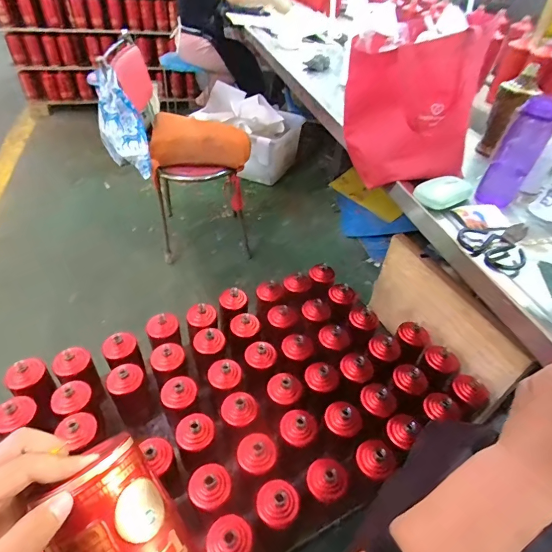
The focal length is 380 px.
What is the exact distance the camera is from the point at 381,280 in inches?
50.72

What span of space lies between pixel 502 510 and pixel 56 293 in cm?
141.2

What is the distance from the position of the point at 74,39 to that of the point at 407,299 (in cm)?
242.2

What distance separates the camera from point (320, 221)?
210.2cm

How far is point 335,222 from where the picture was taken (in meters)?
2.038

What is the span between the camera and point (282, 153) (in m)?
2.069

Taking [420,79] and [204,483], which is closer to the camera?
[420,79]

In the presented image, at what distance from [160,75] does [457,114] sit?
7.573 ft

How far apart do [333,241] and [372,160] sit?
1253 mm

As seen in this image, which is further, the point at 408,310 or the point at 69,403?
the point at 408,310

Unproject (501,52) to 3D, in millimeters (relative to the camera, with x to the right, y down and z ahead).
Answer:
(644, -637, 1081)

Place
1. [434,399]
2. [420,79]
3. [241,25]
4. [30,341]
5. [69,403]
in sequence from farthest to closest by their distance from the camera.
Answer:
[241,25] > [30,341] > [434,399] > [69,403] > [420,79]

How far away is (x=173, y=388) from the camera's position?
853mm

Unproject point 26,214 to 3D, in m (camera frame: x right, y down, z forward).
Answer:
(-1.070, -0.264, 1.624)

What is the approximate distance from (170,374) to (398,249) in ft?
2.509

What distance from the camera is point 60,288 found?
133.1 cm

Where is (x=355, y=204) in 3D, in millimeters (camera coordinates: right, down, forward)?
(421, -381, 2006)

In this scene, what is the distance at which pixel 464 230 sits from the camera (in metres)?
0.683

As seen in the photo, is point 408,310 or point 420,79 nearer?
point 420,79

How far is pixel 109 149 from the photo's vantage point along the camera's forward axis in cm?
117.4

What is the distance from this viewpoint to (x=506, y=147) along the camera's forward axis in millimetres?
812

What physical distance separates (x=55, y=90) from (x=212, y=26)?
1.084m

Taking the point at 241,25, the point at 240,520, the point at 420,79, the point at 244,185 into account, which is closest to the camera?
the point at 420,79
